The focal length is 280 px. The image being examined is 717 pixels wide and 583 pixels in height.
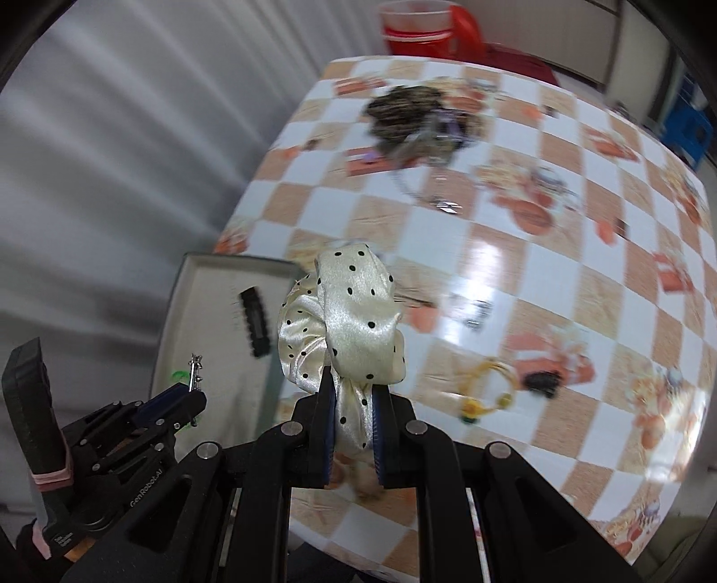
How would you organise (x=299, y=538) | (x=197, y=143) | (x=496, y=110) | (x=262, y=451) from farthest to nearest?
(x=197, y=143) → (x=496, y=110) → (x=299, y=538) → (x=262, y=451)

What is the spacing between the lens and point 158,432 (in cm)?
13.3

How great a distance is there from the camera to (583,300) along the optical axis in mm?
207

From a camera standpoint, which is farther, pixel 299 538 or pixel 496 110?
pixel 496 110

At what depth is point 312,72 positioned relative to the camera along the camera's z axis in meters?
0.595

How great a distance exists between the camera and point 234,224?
1.227 ft

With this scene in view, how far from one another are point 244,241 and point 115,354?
513 mm

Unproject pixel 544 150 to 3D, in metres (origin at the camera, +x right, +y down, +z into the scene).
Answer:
(0.251, -0.203, 0.249)

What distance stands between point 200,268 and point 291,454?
1.262 ft

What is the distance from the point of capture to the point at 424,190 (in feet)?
0.946

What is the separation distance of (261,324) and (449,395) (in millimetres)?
214

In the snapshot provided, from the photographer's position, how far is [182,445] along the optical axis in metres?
0.313

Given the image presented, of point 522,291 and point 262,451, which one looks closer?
point 262,451

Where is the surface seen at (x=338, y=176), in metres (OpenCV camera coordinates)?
(-0.016, -0.170, 0.331)

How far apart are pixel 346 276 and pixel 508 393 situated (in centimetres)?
20.7

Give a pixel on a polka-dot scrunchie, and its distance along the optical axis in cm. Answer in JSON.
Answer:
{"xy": [345, 314], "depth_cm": 9.6}

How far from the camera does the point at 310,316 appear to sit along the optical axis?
13.8cm

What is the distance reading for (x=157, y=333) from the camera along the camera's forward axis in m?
0.575
